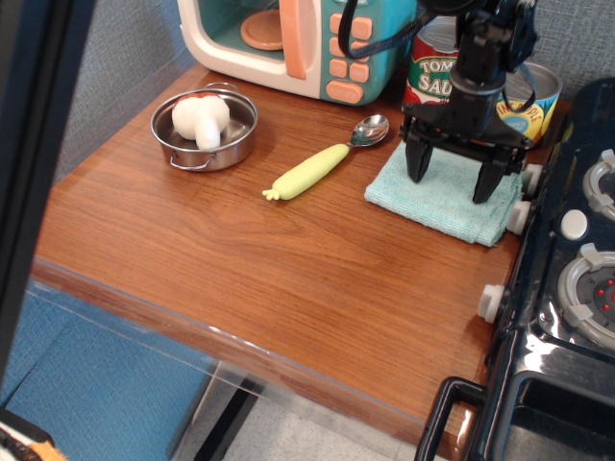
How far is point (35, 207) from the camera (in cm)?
15.9
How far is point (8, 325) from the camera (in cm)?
17.0
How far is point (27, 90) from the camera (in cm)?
14.2
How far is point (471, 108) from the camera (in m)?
0.425
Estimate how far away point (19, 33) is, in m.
0.135
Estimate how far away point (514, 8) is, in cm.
35.4
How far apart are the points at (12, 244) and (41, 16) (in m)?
0.061
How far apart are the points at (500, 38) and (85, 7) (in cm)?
31.1
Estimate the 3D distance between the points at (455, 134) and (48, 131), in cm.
34.9
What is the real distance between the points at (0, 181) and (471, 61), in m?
0.333
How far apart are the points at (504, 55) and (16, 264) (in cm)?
34.0
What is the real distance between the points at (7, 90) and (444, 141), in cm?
37.8
